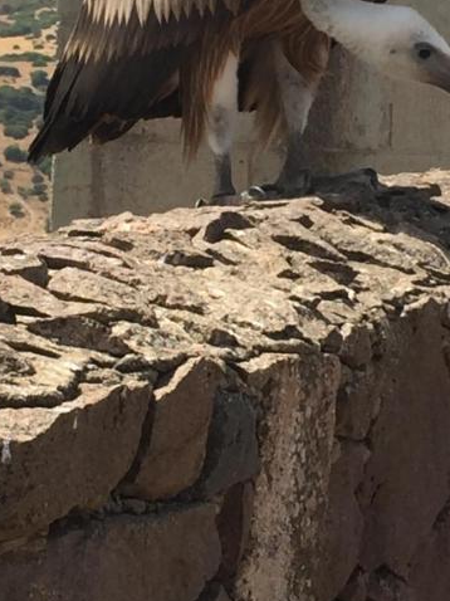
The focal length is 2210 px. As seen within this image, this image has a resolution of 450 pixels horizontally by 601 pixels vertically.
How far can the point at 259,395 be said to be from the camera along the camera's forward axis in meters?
2.73

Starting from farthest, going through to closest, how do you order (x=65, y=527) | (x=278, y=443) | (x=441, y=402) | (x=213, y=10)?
(x=213, y=10), (x=441, y=402), (x=278, y=443), (x=65, y=527)

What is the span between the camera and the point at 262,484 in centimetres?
275

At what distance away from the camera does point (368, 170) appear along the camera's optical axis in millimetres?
4479

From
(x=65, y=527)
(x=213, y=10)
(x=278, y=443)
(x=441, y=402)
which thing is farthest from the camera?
(x=213, y=10)

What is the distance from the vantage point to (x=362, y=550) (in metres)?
3.11

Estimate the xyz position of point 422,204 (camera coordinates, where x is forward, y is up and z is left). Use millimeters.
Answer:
(4092, 178, -368)

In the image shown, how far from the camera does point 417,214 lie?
4.00m

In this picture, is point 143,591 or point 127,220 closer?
point 143,591

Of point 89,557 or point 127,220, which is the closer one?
point 89,557

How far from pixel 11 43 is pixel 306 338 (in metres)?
43.3

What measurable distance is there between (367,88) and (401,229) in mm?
5021

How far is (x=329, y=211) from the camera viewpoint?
3.84m

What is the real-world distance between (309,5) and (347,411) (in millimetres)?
2247

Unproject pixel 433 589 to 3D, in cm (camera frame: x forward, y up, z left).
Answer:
(337, -44, -32)

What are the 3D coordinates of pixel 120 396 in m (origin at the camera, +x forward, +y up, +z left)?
(2.38, -0.10, 0.11)

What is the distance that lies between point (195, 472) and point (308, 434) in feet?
1.01

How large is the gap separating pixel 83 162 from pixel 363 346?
610cm

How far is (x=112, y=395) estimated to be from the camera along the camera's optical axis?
2368mm

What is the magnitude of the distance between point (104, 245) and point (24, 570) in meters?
0.89

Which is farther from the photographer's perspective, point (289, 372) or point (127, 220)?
point (127, 220)

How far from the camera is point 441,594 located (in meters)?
3.40

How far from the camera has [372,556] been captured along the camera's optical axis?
3.14 metres
